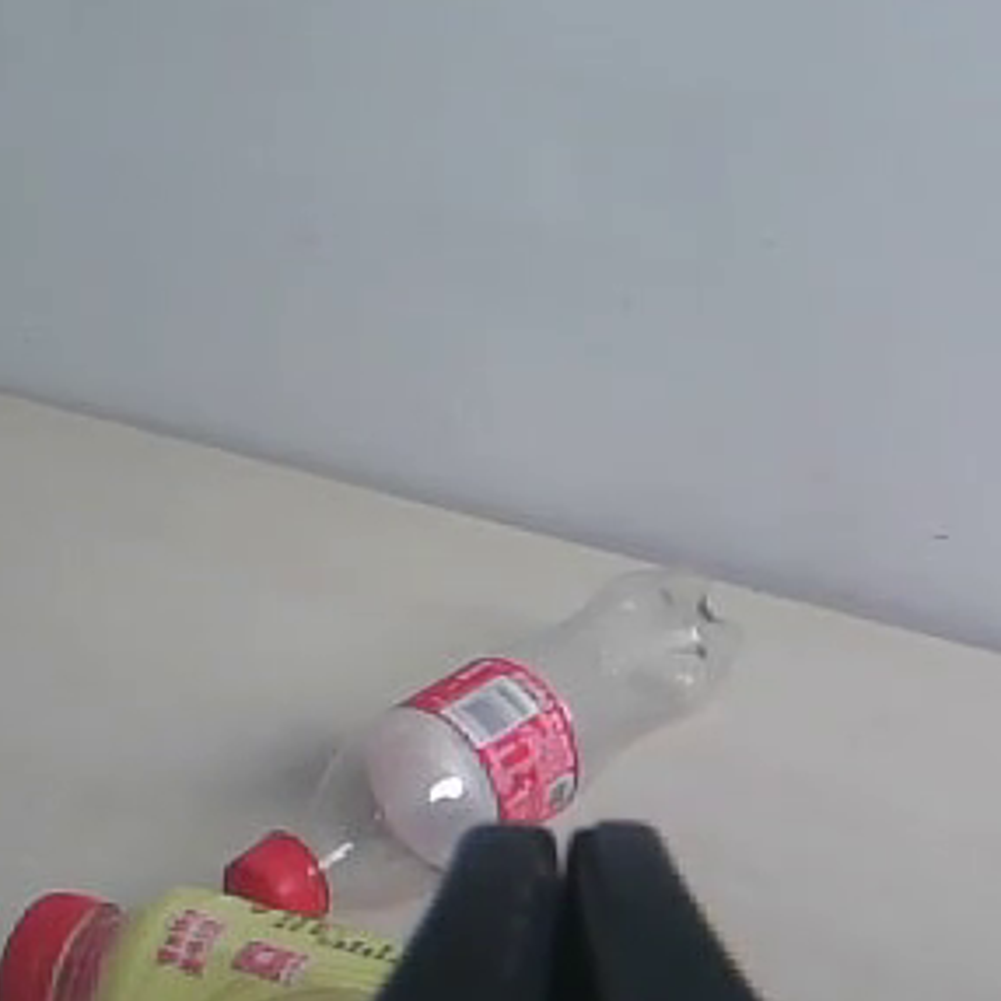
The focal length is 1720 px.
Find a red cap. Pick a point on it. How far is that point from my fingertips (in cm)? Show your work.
Where the fingertips would meet: pixel (573, 956), depth: about 12.0 cm
Red cap: pixel (281, 873), depth: about 54.0 cm
Ahead = object depth - fingertip depth = 54.0 - 12.0 = 42.0 cm
Right of the fingertips: about -8.6 cm
Down from the fingertips: about 9.2 cm
Straight-line distance = sqrt(ahead^2 + right^2 + down^2) = sqrt(42.0^2 + (-8.6)^2 + 9.2^2) = 43.8 cm
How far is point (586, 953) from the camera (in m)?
0.098
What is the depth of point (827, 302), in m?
0.757
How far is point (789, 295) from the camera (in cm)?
76.2
